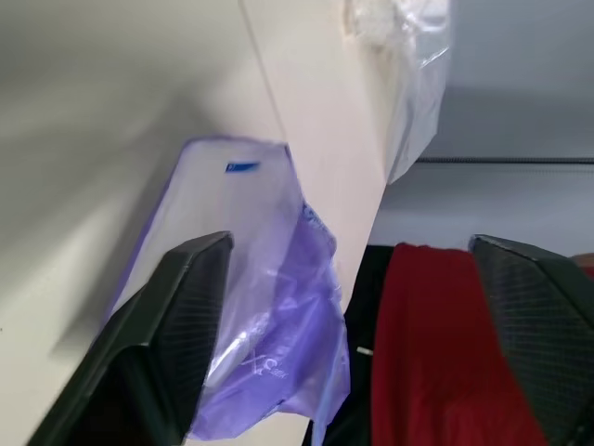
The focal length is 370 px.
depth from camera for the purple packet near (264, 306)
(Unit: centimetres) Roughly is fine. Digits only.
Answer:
11
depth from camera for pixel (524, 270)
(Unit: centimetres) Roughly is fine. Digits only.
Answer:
7
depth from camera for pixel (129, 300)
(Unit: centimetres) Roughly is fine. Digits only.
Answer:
6
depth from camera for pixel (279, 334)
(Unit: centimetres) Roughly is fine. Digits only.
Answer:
14
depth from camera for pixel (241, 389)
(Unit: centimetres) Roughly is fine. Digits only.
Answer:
13
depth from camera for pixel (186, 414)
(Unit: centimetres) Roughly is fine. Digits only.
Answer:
7
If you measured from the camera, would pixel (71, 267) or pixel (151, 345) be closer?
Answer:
pixel (151, 345)
